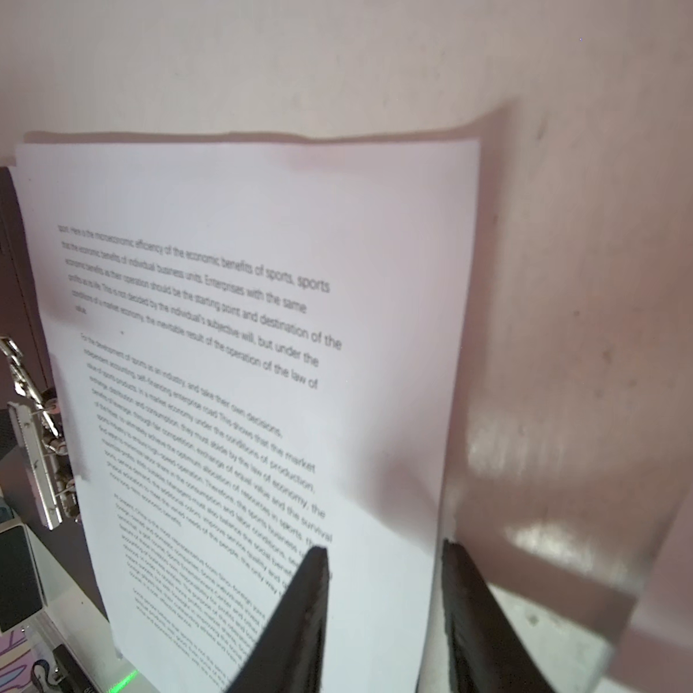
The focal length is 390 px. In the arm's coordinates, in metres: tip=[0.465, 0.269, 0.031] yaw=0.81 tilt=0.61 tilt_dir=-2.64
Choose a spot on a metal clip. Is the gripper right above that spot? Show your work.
Metal clip: pixel (37, 422)
Going straight down, the gripper lands at: (402, 533)
Error right in the image ≈ -0.208 m
Error up in the image ≈ -0.018 m (as if seen from straight overhead; perspective puts the point's pixel above the landing spot)
Image right, in the arm's axes = (cos(yaw), sin(yaw)) = (cos(0.81), sin(0.81)) = (0.689, 0.724)
Image up, in the arm's axes = (-sin(yaw), cos(yaw)) = (-0.724, 0.689)
Move = error right × image right + error up × image up = -0.208 × (0.689, 0.724) + (-0.018) × (-0.724, 0.689) = (-0.130, -0.163) m
Target = tip + move = (0.465, 0.269) + (-0.130, -0.163) = (0.335, 0.106) m
Distance to move = √((-0.130)² + (-0.163)²) = 0.208 m
Lined up (within 0.02 m)? 0.208 ≥ 0.02, so no
